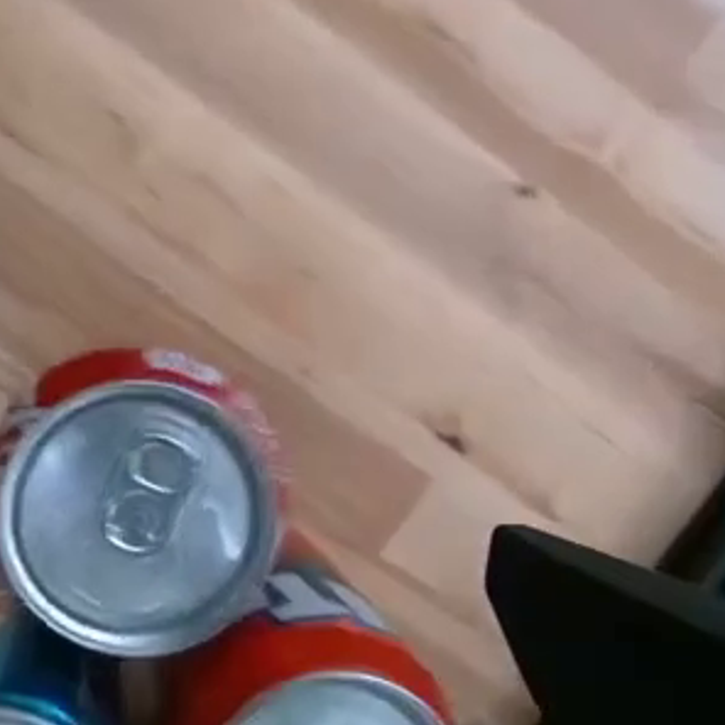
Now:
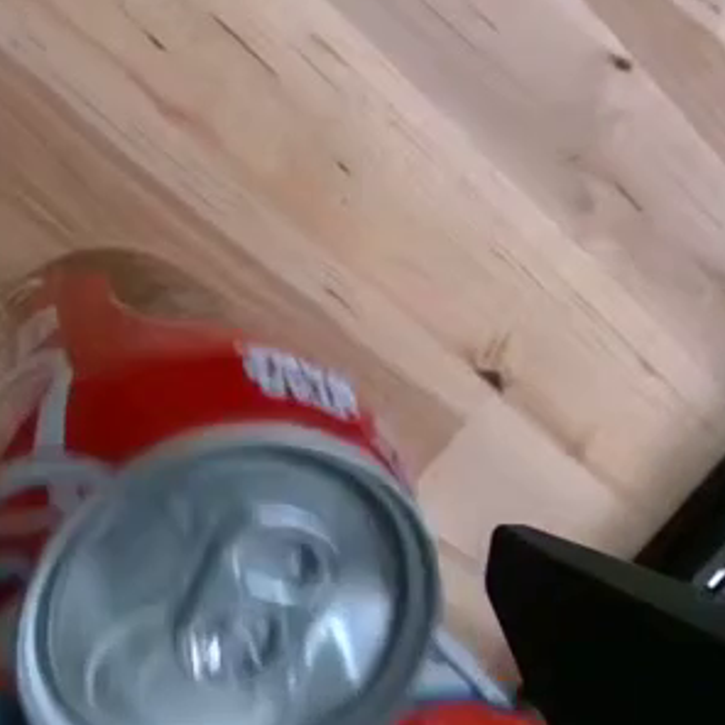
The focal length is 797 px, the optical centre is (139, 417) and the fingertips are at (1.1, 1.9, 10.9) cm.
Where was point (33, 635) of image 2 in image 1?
[9, 519]
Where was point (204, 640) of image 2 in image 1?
[115, 528]
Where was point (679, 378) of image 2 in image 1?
[630, 442]
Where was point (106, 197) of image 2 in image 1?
[123, 303]
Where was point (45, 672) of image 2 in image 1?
[17, 543]
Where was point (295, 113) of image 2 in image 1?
[262, 238]
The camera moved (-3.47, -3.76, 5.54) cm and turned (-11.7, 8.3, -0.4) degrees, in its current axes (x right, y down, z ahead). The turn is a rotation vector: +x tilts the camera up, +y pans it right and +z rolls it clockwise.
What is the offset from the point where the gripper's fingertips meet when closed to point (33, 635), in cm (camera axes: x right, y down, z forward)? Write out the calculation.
Match in image 1: (9, 519)
Lens distortion: small
Without the rotation = (9, 519) rotated by (11.7, -8.3, 0.4) degrees = (-113, 355)
Shift in y = 355 − 635 = -280 px
Pixels from centre = 355 − 417 = -62 px
Depth = (focal length × move down − pixels from centre × move ahead) ÷ shift = (797 × (-3.76) − (-62) × 5.54) ÷ (-280) = (-2996.72 − (-343.48)) ÷ (-280) = -2653.24 ÷ (-280) = 9.5 cm
Right of the camera = (x − centre x) × depth ÷ focal length = (33 − 139) × 9.5 ÷ 797 = -1.3 cm
Down from the camera = (y − centre y) × depth ÷ focal length = (635 − 417) × 9.5 ÷ 797 = 2.6 cm
Offset = (right, down, depth) − fingertips = (-1.3, 2.6, 9.5) − (1.1, 1.9, 10.9) = (-2.4, 0.7, -1.4) cm
Between the fingers? maybe
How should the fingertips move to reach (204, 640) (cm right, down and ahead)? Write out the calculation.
Match in image 1: (115, 528)
Lens distortion: small
Without the rotation = (115, 528) rotated by (11.7, -8.3, 0.4) degrees = (-2, 364)
Shift in y = 364 − 640 = -276 px
Pixels from centre = 364 − 417 = -53 px
Depth = (focal length × move down − pixels from centre × move ahead) ÷ shift = (797 × (-3.76) − (-53) × 5.54) ÷ (-276) = (-2996.72 − (-293.62)) ÷ (-276) = -2703.1 ÷ (-276) = 9.8 cm
Right of the camera = (x − centre x) × depth ÷ focal length = (204 − 139) × 9.8 ÷ 797 = 0.8 cm
Down from the camera = (y − centre y) × depth ÷ focal length = (640 − 417) × 9.8 ÷ 797 = 2.7 cm
Offset = (right, down, depth) − fingertips = (0.8, 2.7, 9.8) − (1.1, 1.9, 10.9) = (-0.3, 0.8, -1.1) cm
Between the fingers? yes
